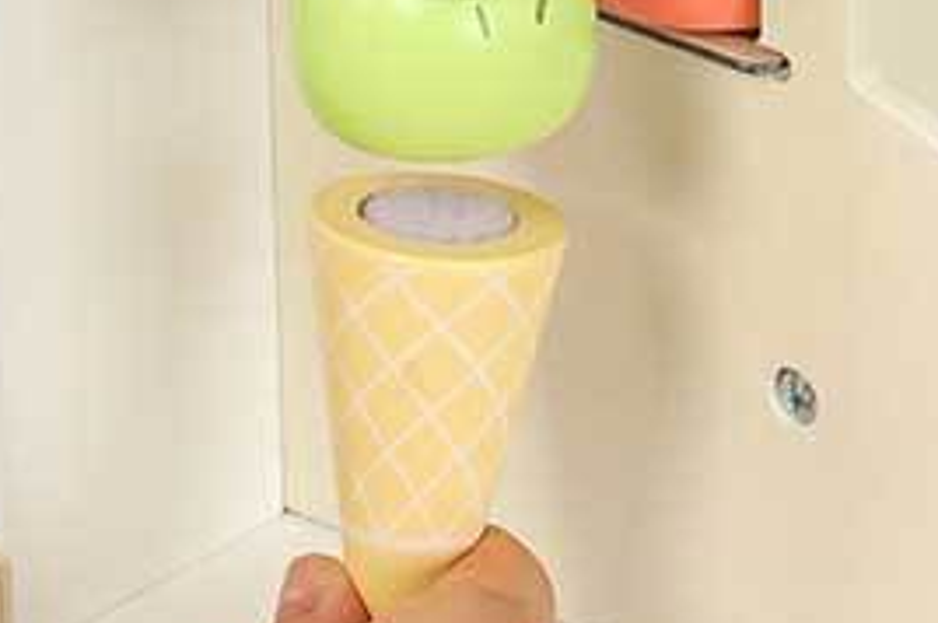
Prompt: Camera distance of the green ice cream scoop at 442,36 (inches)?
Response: That's 44.1 inches.

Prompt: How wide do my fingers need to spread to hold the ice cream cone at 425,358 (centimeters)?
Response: The ice cream cone at 425,358: about 2.9 centimeters.

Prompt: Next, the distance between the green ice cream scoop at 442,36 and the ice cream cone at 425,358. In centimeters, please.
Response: 4.7 centimeters

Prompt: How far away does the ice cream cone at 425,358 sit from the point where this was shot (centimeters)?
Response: I'd say 113.8 centimeters.

